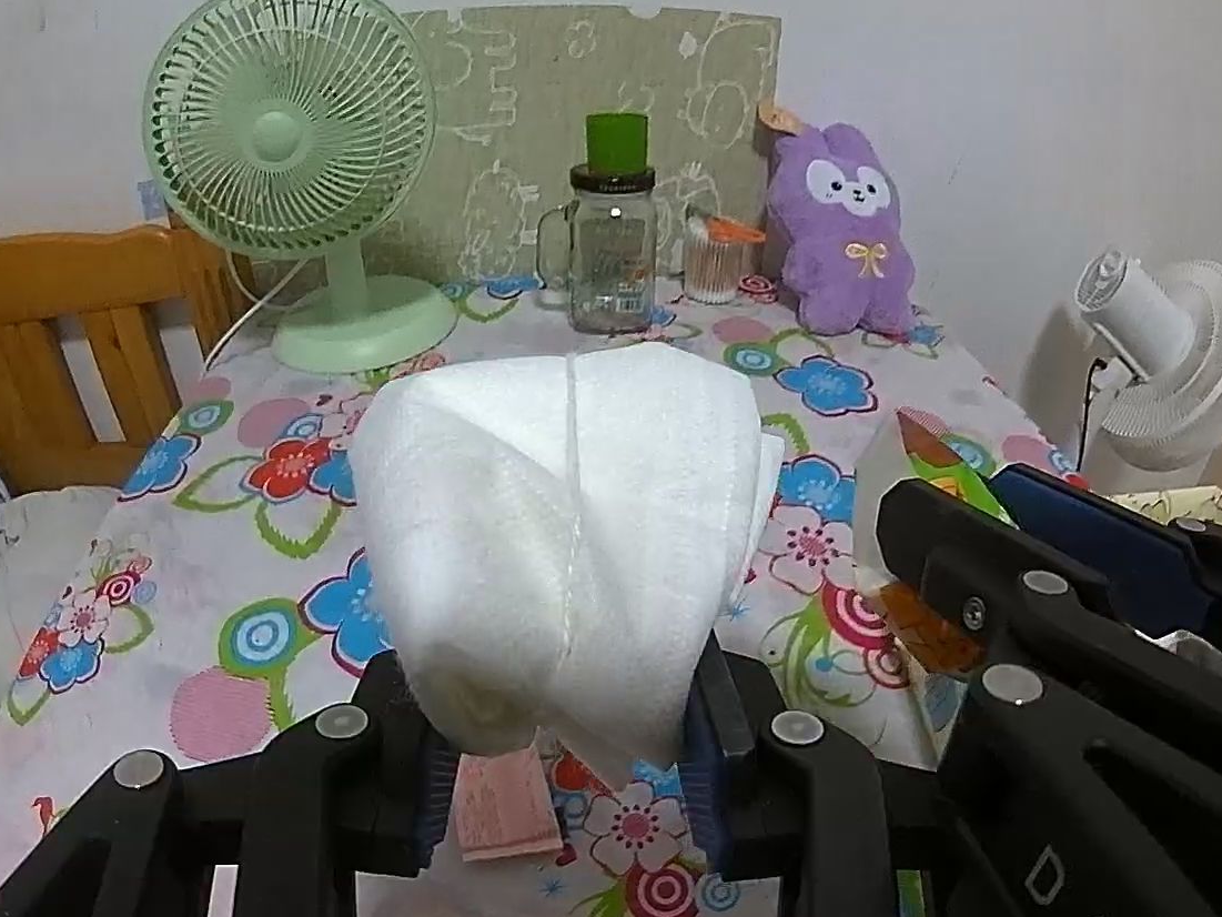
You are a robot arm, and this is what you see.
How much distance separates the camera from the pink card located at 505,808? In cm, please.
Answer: 23.9 cm or so.
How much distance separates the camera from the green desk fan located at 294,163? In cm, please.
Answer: 41.3 cm or so.
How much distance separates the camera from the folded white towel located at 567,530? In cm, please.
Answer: 9.0 cm or so.
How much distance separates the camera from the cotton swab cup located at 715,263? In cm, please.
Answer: 62.8 cm or so.
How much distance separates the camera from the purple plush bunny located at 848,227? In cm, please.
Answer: 57.1 cm or so.
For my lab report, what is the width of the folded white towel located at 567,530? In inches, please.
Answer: It's about 2.3 in across.
